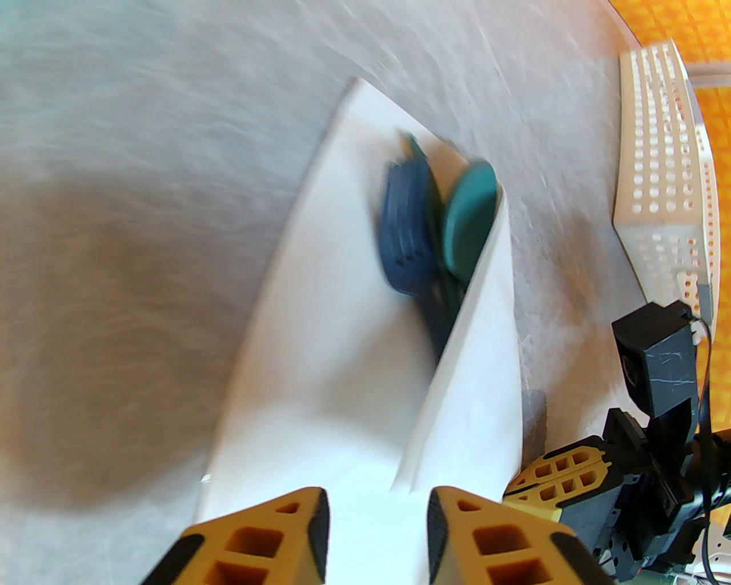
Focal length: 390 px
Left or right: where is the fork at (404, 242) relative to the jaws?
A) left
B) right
B
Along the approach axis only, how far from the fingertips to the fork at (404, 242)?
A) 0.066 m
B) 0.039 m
A
